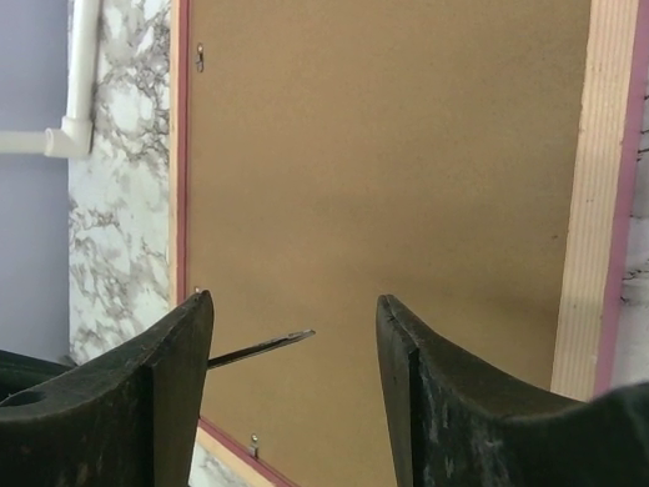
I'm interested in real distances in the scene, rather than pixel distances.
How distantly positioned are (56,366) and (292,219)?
17.5 cm

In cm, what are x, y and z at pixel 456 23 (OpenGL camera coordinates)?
(6.0, 10.0, -22.1)

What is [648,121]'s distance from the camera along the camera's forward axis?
0.18 meters

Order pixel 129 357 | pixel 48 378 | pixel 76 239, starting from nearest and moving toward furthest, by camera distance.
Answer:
pixel 129 357 → pixel 48 378 → pixel 76 239

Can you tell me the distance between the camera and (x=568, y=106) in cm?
18.9

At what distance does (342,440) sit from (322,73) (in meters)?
0.22

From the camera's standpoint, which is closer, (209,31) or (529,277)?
(529,277)

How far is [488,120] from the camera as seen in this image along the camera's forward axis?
21.4cm

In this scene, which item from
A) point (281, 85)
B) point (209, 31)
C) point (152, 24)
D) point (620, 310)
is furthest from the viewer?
point (152, 24)

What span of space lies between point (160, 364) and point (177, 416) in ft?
0.05

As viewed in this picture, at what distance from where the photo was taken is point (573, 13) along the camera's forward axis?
7.30 inches

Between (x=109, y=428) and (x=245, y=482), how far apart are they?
0.36 meters

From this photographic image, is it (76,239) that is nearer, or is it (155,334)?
(155,334)

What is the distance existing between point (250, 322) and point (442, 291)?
0.16m

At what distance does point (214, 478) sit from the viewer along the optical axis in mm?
427

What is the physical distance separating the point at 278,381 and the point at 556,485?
1.000 ft

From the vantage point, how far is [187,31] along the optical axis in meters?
0.39

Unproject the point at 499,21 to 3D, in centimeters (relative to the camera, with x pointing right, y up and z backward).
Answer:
(7.4, 9.4, -20.6)

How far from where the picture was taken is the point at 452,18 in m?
0.22

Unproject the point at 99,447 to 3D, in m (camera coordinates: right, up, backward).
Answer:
(-0.031, -0.028, -0.066)

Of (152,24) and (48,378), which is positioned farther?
(152,24)

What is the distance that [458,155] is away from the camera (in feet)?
0.74

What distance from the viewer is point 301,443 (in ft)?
1.05
